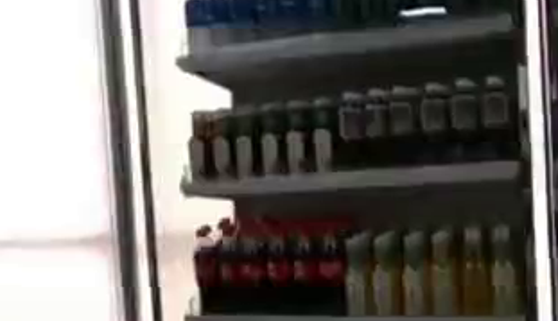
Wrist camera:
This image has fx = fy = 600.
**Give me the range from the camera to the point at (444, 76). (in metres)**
approx. 1.676 m

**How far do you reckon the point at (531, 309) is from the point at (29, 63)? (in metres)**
approx. 2.331 m

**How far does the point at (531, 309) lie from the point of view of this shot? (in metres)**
approx. 1.157 m

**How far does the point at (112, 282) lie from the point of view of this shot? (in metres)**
approx. 2.547 m

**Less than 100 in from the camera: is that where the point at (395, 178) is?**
yes

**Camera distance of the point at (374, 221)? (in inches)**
approx. 69.6 in

